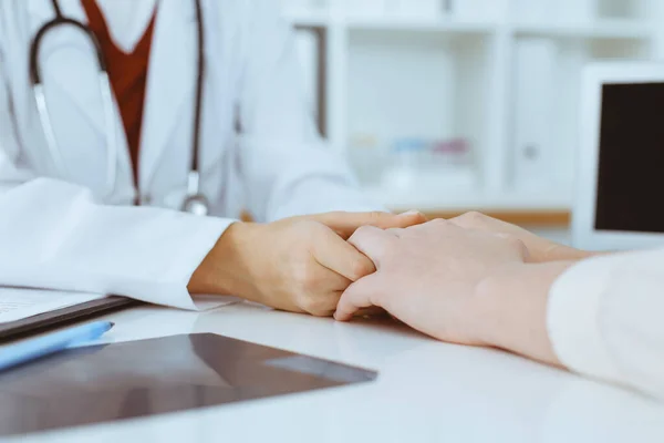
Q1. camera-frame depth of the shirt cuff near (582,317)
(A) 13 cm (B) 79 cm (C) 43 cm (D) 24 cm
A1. (B) 79 cm

